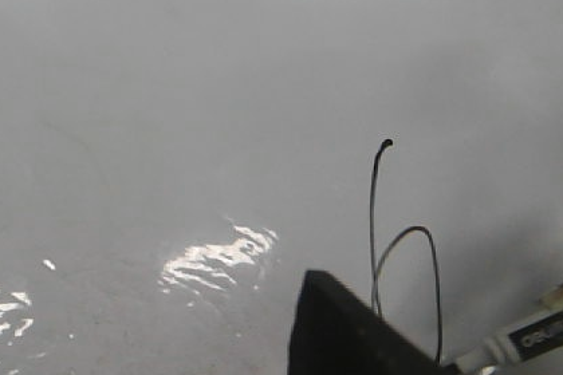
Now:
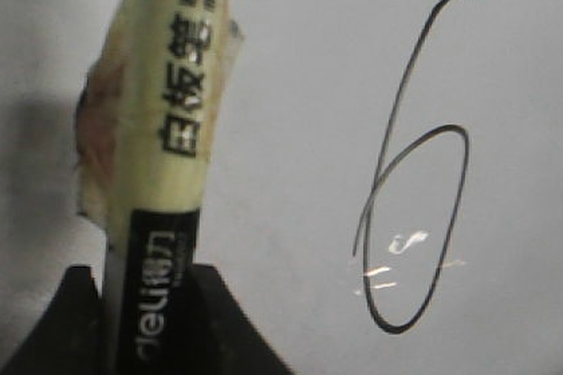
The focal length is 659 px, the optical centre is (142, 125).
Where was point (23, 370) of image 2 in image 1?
on the gripper
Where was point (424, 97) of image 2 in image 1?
[378, 217]
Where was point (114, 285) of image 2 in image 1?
moved
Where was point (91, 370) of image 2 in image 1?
on the gripper
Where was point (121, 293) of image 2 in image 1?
moved
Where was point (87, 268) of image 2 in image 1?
on the gripper
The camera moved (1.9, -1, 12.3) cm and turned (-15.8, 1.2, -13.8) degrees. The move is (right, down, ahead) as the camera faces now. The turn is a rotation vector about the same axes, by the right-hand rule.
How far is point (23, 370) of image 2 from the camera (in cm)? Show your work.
In image 1: it moves with the camera, so can't triangulate
Depth ≈ 7.9 cm
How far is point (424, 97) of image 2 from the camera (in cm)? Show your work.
In image 1: (378, 217)
Lens distortion: small
Without the rotation = (378, 217) rotated by (15.8, -1.2, 13.8) degrees = (353, 87)
Disparity in x = 353 − 424 = -71 px
Pixels from centre = 353 − 142 = 211 px
Depth = (focal length × move right − pixels from centre × move ahead) ÷ disparity = (659 × 1.9 − 211 × 12.3) ÷ (-71) = (1252.1 − 2595.3) ÷ (-71) = -1343.2 ÷ (-71) = 18.9 cm
